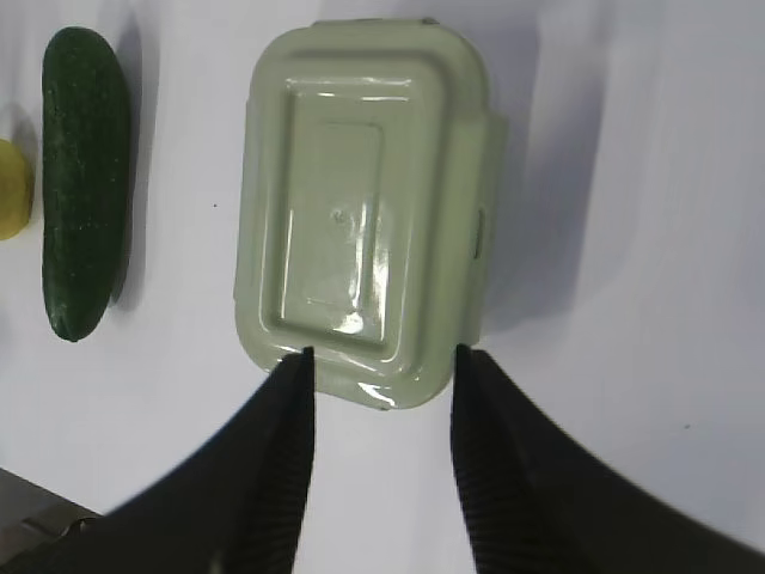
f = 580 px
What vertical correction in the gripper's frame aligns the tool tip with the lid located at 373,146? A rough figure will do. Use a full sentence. For the arm to point straight at the lid located at 373,146, its up/down shift in the gripper's frame is 1 in up.
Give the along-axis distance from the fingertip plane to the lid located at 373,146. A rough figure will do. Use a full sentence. The forward distance from the fingertips along the tool axis to the lid located at 373,146 is 4 in.
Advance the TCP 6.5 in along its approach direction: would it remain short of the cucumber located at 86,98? yes
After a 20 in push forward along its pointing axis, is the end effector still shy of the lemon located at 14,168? no
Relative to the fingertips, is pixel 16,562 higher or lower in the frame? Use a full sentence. In the frame, pixel 16,562 appears lower than the fingertips.
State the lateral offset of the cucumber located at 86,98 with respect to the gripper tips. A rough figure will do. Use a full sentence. The lateral move that lines the hand up with the cucumber located at 86,98 is 6 in left.
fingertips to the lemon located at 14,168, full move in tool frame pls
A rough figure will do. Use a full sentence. The hand-frame displacement from the fingertips to the lemon located at 14,168 is 9 in left, 1 in down and 11 in forward.
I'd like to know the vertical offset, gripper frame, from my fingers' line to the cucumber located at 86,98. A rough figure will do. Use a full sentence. In the gripper frame, the vertical correction needed to align with the cucumber located at 86,98 is 1 in up.
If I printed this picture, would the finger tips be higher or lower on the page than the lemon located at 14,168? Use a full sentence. The finger tips are lower in the picture.
